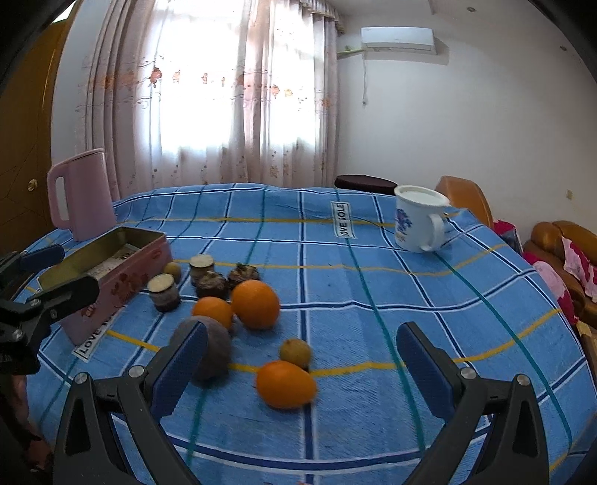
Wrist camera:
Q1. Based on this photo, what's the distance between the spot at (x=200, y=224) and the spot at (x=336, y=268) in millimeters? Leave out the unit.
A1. 297

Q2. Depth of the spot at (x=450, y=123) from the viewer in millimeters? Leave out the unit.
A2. 1653

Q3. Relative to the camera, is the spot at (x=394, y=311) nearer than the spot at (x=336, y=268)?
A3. Yes.

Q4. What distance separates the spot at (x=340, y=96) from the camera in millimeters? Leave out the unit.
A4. 2121

